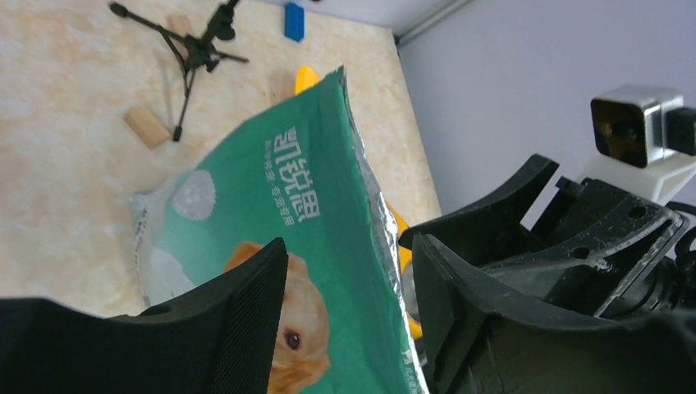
How much farther off is the blue block at (x=295, y=20) than the tripod at (x=193, y=49)? Use a full sentence.
The depth of the blue block at (x=295, y=20) exceeds that of the tripod at (x=193, y=49) by 19.3 cm.

Can you tell if the spot at (x=171, y=43) is closer to the camera than the spot at (x=152, y=240)? Yes or no?
no

Compare the depth of the spot at (x=572, y=50) and the spot at (x=141, y=23). Which is farther? Use a full sentence.
Of the spot at (x=572, y=50) and the spot at (x=141, y=23), the more distant from the viewpoint is the spot at (x=572, y=50).

What's the camera's distance to the spot at (x=171, y=130)? Use a full sentence.
The distance from the camera to the spot at (x=171, y=130) is 49.0 cm.

